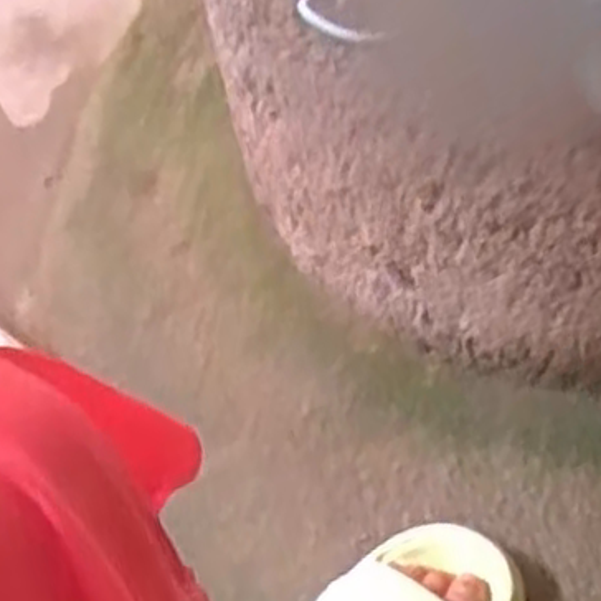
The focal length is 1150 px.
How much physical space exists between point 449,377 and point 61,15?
0.70 metres

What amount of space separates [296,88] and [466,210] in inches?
5.01

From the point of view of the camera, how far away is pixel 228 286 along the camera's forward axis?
3.003ft

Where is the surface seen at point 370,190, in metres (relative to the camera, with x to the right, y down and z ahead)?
(0.044, -0.068, 0.727)

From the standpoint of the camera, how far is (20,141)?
1131 millimetres

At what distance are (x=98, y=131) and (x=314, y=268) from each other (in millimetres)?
351

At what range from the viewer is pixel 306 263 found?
85.7 centimetres

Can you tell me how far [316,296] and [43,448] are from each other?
534 mm

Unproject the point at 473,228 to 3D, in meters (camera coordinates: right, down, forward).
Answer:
(0.105, -0.043, 0.701)

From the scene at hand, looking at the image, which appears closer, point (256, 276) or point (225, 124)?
point (256, 276)

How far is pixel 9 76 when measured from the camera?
1.25 m

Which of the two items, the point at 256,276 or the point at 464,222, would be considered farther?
the point at 256,276

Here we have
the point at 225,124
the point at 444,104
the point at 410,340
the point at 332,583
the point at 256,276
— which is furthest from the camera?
the point at 225,124

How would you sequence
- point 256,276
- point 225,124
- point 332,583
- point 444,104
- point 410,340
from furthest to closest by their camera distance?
1. point 225,124
2. point 256,276
3. point 410,340
4. point 332,583
5. point 444,104

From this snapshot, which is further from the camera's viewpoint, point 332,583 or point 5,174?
point 5,174

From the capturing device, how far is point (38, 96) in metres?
1.21

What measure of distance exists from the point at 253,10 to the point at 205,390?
0.29 meters

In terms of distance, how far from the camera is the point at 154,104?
1095 millimetres

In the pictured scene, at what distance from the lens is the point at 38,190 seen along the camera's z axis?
1.08 m

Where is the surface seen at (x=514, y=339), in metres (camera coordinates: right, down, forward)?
(0.142, 0.026, 0.758)

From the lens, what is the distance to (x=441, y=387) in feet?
2.63

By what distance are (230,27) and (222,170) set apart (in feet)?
0.75

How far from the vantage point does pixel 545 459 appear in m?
0.75
